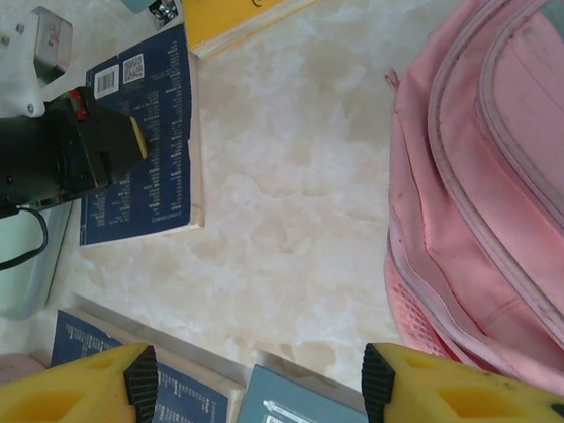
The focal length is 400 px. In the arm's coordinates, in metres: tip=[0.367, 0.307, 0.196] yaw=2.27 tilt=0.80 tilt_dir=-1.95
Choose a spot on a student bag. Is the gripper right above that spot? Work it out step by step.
Student bag: pixel (500, 168)
Spot straight below the gripper: (383, 327)
Offset right in the image ~ 0.071 m
Offset up in the image ~ 0.078 m
Image right, in the arm's axes = (cos(yaw), sin(yaw)) = (cos(2.27), sin(2.27)) = (-0.644, 0.765)
Image up, in the arm's axes = (-sin(yaw), cos(yaw)) = (-0.765, -0.644)
Move = offset right * image right + offset up * image up = 0.071 * (-0.644, 0.765) + 0.078 * (-0.765, -0.644) = (-0.105, 0.004) m
Target = tip + move = (0.367, 0.307) + (-0.105, 0.004) = (0.262, 0.311) m
Length of the move = sqrt((-0.105)**2 + 0.004**2) = 0.105 m
Lined up (within 0.02 m)? 0.105 >= 0.02, so no
